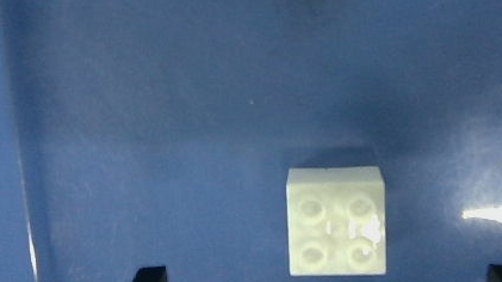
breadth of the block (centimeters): 3
